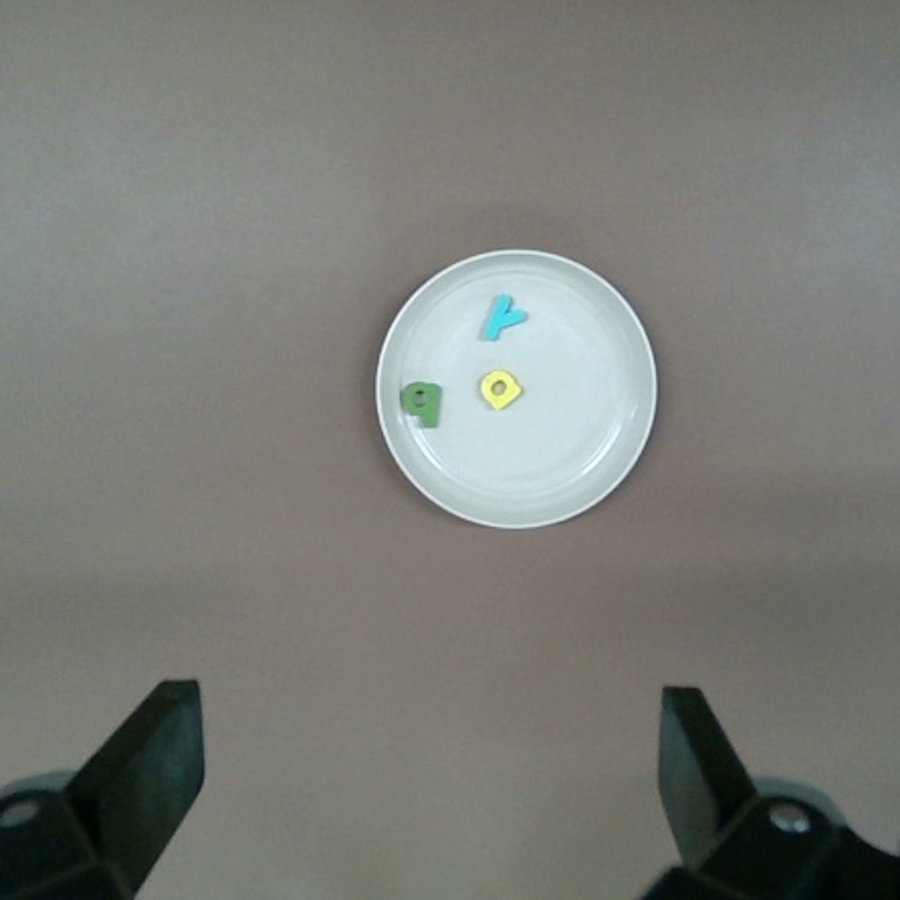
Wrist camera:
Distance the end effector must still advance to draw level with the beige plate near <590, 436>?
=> ~41.4 cm
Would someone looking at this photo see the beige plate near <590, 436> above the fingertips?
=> yes
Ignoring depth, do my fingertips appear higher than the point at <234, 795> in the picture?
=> yes
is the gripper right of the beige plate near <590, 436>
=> no
